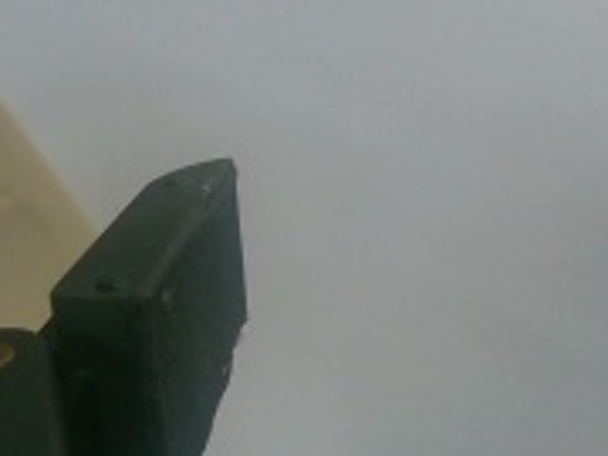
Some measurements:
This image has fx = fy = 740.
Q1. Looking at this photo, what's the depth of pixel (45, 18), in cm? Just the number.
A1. 30.8

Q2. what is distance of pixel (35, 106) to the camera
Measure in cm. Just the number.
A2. 27.8

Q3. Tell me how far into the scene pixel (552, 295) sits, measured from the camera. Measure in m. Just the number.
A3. 0.193

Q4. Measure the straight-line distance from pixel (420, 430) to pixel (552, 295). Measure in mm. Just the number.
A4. 52

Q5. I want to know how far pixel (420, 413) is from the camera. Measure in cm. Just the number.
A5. 18.2

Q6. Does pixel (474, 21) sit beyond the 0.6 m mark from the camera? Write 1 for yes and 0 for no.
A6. 0

